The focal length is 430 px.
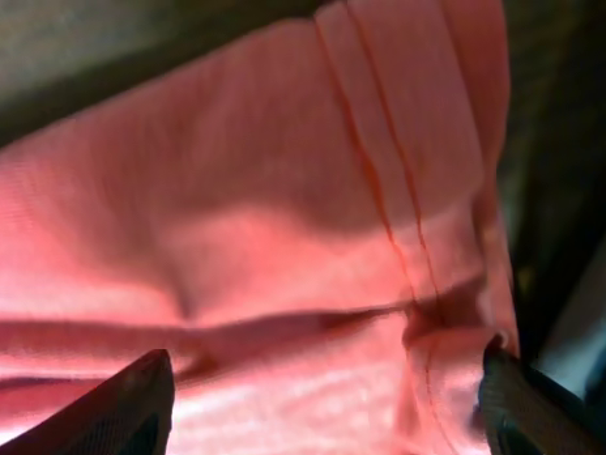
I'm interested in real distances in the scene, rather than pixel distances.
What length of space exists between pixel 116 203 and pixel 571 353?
98mm

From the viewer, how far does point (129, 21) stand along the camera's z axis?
84mm

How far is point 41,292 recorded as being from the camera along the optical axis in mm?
96

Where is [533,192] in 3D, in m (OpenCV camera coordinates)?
(0.054, -0.008, 0.097)

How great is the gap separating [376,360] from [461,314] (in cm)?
2.5

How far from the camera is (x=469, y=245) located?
0.095m

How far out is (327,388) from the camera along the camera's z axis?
115mm

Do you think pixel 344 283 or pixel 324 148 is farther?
pixel 344 283

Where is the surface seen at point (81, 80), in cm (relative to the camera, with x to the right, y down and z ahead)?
(-4.6, -3.1, 9.0)

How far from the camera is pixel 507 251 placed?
103 millimetres

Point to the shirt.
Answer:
[302,216]

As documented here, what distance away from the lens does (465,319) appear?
10.5 cm

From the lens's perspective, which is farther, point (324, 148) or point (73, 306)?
point (73, 306)

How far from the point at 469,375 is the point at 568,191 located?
4.9 cm

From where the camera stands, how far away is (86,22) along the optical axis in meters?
0.085

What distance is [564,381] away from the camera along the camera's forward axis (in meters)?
0.095
